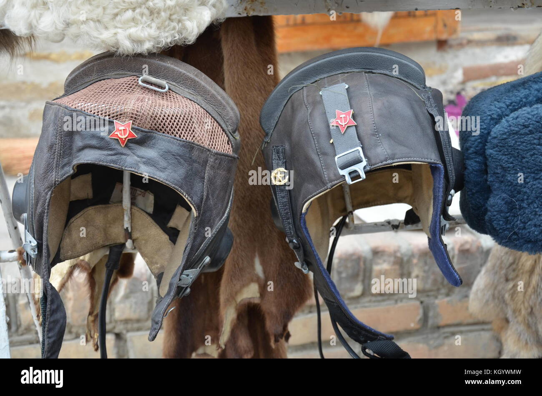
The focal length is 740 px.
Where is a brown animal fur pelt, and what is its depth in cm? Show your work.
Pixel: (258, 243)
Opposite edges: (239, 357), (242, 19)
Size in the image = √((242 − 239)² + (357 − 19)²) = 338 px
True size ≈ 44.2 cm
Depth = focal length × true size ÷ size in the image = 740 × 44.2 ÷ 338 = 96.8 cm
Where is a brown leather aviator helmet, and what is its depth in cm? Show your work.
Pixel: (144, 155)
Opposite edges: (50, 356), (182, 63)
Size in the image = √((182 − 50)² + (356 − 63)²) = 321 px
True size ≈ 35.7 cm
Depth = focal length × true size ÷ size in the image = 740 × 35.7 ÷ 321 = 82.3 cm
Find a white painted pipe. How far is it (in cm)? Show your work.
Pixel: (127, 207)
Opposite edges: (125, 170), (129, 248)
Size in the image = √((129 − 125)² + (248 − 170)²) = 78 px
True size ≈ 9.9 cm
Depth = focal length × true size ÷ size in the image = 740 × 9.9 ÷ 78 = 93.9 cm
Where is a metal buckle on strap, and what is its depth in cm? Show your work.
Pixel: (191, 276)
Opposite edges: (179, 296), (208, 256)
Size in the image = √((208 − 179)² + (296 − 256)²) = 49 px
True size ≈ 5.6 cm
Depth = focal length × true size ÷ size in the image = 740 × 5.6 ÷ 49 = 84.6 cm
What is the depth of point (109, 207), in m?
0.955
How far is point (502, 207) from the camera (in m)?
0.858
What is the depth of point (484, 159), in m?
0.870
